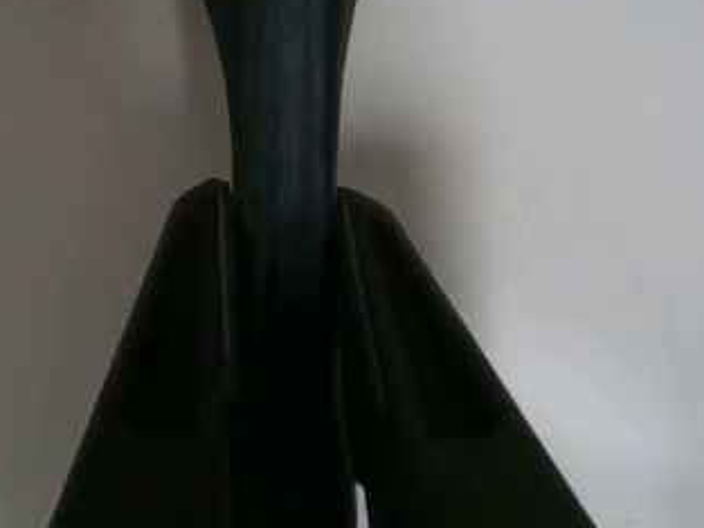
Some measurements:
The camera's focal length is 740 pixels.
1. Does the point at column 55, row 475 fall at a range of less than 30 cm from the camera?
Yes
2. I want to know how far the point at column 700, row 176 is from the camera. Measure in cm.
Its depth is about 16.5 cm.
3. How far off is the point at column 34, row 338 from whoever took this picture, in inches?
5.5 in from the camera.
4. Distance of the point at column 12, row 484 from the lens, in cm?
14.1 cm or so.
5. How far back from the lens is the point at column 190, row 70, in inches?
That's 5.4 in.
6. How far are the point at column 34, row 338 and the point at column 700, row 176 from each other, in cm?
About 14.1 cm, straight-line.
